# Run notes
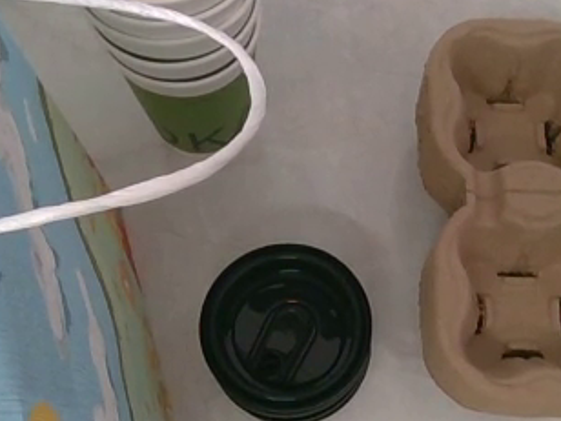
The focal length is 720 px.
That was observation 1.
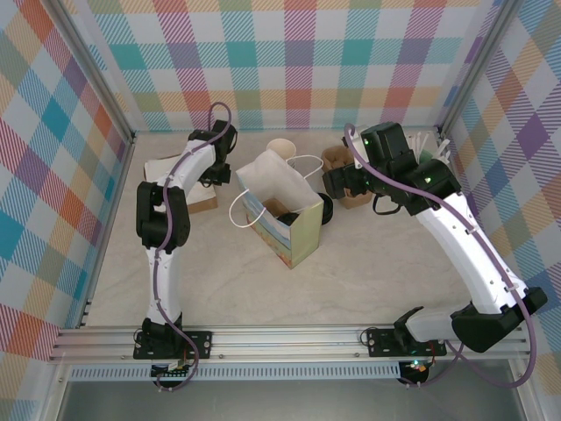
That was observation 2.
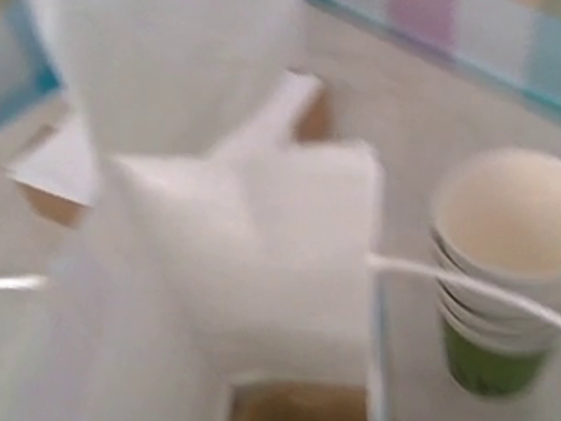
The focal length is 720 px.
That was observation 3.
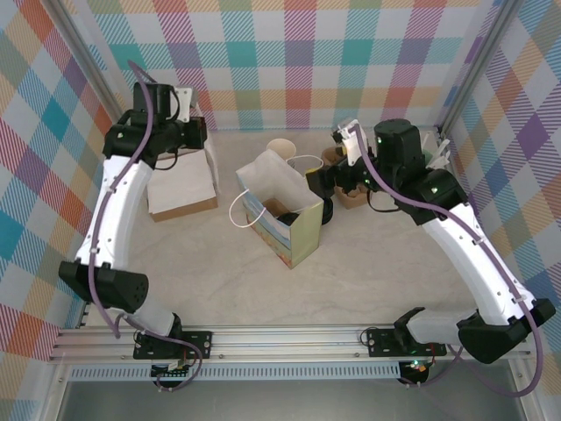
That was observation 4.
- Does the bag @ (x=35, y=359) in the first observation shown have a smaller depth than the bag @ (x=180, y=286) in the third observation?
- yes
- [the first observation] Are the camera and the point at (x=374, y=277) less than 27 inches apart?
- yes
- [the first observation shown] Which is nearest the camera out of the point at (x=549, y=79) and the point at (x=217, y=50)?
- the point at (x=217, y=50)
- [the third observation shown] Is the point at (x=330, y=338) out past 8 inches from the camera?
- yes
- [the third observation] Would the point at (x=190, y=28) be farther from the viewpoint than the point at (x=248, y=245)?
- yes
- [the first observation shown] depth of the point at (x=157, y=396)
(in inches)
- 14.8 inches
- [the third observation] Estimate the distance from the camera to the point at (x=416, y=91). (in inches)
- 27.7 inches
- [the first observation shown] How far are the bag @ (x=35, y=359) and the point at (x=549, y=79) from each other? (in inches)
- 13.3 inches
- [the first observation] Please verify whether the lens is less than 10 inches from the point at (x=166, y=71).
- no
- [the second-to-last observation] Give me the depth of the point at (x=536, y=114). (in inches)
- 26.2 inches
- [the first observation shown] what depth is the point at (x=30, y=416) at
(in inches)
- 6.7 inches
